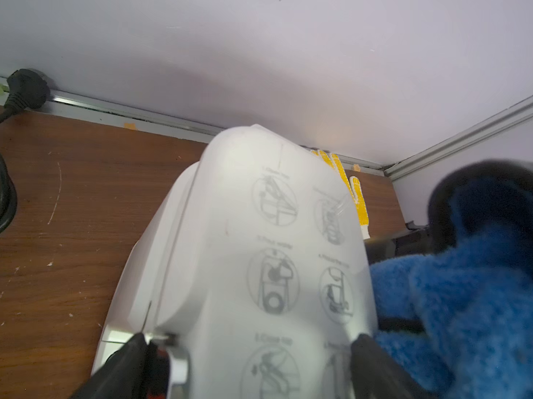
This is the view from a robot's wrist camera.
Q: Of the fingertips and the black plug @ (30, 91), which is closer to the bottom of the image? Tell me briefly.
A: The fingertips are nearer the bottom of the image than the black plug @ (30, 91).
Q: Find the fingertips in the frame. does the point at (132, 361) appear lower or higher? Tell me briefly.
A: The point at (132, 361) is lower in the frame.
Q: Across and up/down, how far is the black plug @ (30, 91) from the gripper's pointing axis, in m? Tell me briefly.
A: Move 0.254 m left and 0.057 m up.
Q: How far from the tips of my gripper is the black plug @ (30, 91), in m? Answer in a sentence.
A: The separation between the fingertips and the black plug @ (30, 91) measures 0.357 m.
